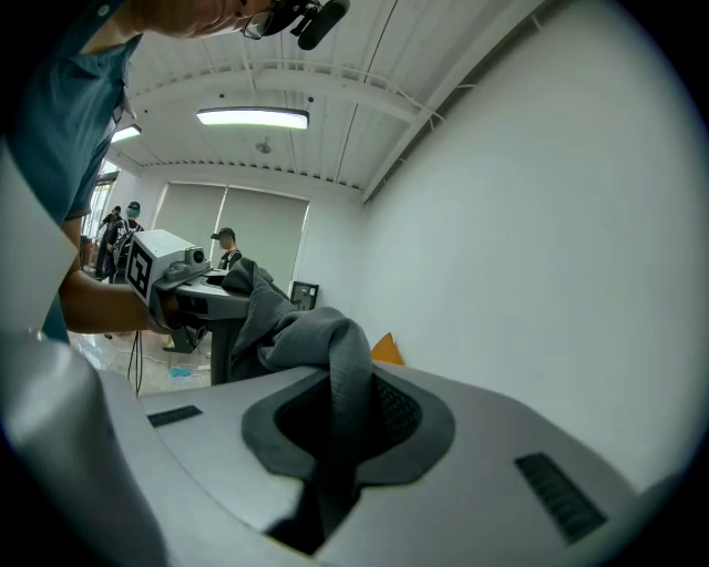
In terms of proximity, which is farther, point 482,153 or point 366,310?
point 366,310

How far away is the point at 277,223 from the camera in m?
2.844

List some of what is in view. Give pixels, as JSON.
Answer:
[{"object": "cloth", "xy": [332, 359]}]

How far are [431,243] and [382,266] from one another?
0.779 metres

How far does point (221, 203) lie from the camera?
2.587 meters

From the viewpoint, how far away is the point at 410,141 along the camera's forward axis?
4.450 ft

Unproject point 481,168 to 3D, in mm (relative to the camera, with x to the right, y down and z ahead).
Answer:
(671, -592, 677)

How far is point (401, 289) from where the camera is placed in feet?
4.284

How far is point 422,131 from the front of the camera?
1293 millimetres

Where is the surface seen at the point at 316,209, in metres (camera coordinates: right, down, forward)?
(-0.712, -1.256, 2.861)

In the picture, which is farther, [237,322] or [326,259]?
[326,259]

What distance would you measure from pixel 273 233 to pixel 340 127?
2.081 meters

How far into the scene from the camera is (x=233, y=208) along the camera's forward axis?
2.661m

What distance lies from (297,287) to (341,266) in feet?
2.936

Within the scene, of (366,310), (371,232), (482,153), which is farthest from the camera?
(371,232)

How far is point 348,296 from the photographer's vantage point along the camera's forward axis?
2974mm

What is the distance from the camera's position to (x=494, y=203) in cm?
60.0

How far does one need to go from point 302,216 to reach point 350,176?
1.110m
